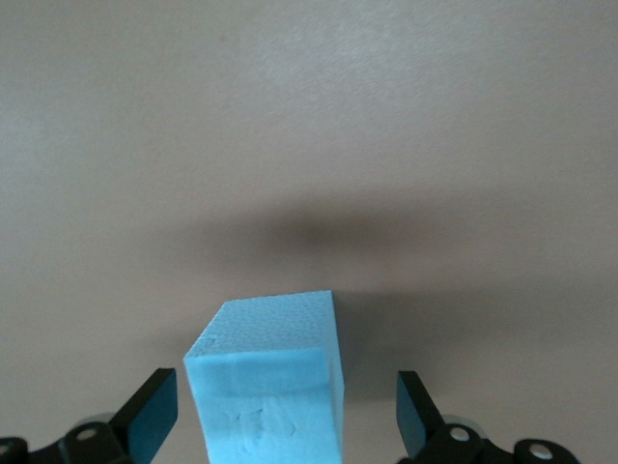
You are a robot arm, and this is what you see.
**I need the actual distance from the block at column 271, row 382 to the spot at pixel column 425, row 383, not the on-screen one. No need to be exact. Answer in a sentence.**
It's about 0.11 meters.

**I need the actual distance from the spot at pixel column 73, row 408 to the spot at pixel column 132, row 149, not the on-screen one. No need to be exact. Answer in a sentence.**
It's about 0.17 meters.

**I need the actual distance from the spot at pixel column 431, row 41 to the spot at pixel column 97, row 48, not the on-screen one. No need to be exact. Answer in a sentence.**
It's about 0.15 meters.

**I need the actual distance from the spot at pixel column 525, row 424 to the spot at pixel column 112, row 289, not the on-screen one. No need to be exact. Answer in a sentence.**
It's about 0.25 meters.

